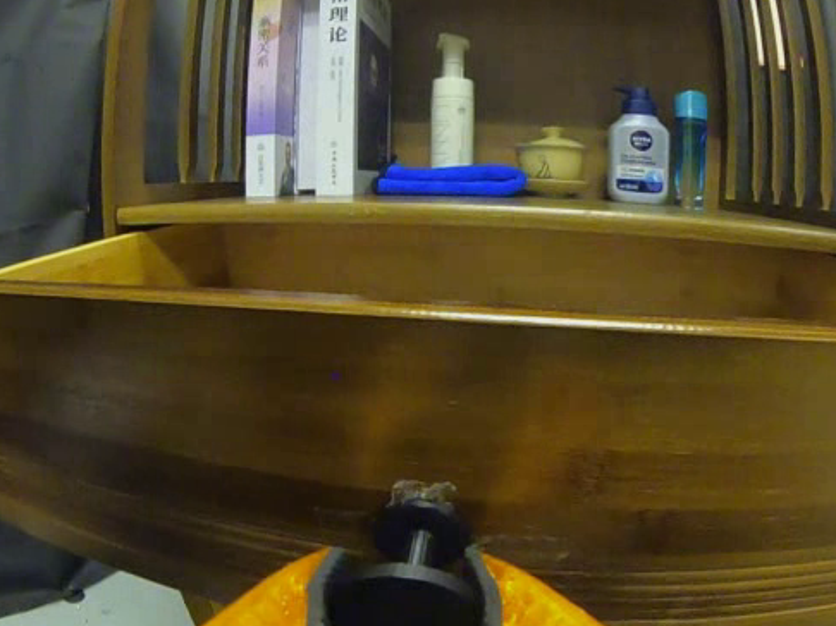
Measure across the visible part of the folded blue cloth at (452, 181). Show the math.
True span: about 13.7 cm
Opposite edges: (375, 181), (527, 181)
Apparent span = 527 - 375 = 152 px
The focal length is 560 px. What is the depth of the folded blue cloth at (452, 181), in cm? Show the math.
Distance from the camera = focal length * true span / apparent span = 560 * 13.7 / 152 = 50.5 cm
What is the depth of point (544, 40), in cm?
57.5
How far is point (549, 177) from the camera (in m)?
0.535
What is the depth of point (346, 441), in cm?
16.0
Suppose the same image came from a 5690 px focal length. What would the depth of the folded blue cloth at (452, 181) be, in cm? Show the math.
Distance from the camera = focal length * true span / apparent span = 5690 * 13.7 / 152 = 512.8 cm
